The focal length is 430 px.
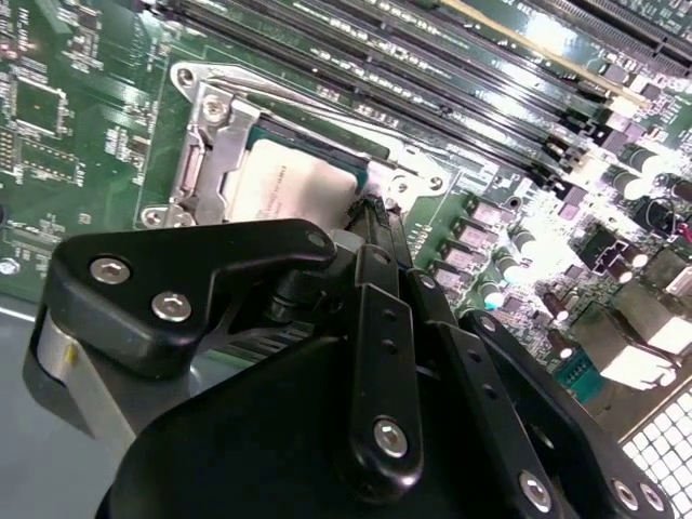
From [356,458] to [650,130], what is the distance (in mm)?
159

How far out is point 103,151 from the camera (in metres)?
0.15

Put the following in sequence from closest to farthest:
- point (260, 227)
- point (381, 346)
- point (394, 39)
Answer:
point (381, 346)
point (260, 227)
point (394, 39)

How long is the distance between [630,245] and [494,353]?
0.09 metres

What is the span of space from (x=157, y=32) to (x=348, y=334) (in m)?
0.12

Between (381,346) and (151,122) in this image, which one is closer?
(381,346)

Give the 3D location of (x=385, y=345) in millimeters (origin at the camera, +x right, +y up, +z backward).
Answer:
(8, -18, -85)

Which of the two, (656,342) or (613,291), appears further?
(613,291)

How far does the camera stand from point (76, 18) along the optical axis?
134 mm

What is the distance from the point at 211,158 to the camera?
15.0 cm

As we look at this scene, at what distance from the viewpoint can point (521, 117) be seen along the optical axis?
0.15m

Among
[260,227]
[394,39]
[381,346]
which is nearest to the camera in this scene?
[381,346]

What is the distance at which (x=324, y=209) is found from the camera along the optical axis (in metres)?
0.16

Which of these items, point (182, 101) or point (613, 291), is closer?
point (182, 101)

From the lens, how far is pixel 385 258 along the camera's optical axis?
12.6 cm

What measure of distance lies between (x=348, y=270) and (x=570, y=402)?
0.211 ft

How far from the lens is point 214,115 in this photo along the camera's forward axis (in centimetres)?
14.3

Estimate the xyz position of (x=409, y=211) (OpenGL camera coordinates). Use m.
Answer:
(0.025, 0.017, -0.164)

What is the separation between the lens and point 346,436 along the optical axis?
0.207 feet

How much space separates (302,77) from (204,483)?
0.12 meters

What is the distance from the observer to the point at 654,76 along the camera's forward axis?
0.14 m

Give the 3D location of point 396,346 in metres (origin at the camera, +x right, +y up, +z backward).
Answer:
(0.010, -0.018, -0.086)
